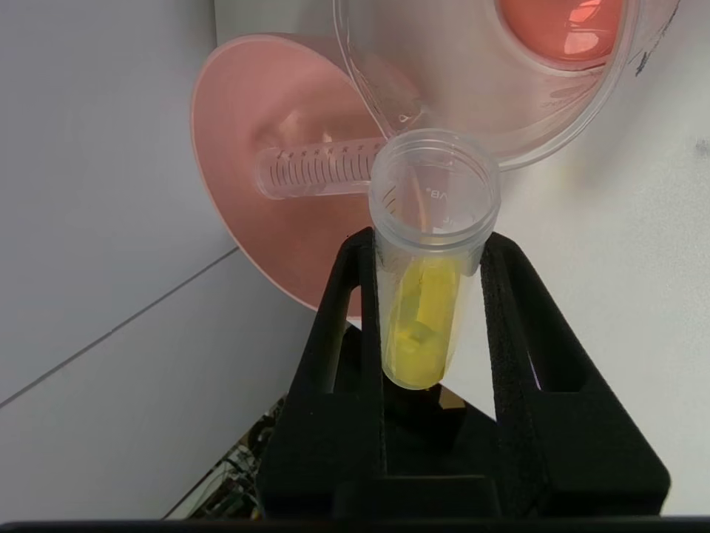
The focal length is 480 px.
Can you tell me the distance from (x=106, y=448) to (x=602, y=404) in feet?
1.610

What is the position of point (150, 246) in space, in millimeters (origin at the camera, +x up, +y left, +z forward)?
(15, 155, 375)

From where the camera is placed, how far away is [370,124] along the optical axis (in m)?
0.262

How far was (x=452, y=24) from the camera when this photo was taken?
0.220m

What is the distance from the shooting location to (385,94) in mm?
148

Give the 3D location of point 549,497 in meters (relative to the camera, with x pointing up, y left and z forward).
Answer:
(-0.032, -0.027, 0.063)

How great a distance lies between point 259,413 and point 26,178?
537 millimetres

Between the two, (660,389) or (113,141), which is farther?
(113,141)

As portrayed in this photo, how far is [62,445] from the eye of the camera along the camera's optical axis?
0.404m

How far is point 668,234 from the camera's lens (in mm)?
209

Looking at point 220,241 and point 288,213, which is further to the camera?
point 220,241

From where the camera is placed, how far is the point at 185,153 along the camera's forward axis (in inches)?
13.99

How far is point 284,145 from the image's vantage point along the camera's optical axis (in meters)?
0.290

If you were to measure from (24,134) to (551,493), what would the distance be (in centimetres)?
29.6

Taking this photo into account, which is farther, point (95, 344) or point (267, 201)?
point (95, 344)

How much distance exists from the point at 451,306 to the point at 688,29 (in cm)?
14.3

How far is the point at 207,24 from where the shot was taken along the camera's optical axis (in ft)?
1.031

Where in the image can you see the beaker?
(499,81)
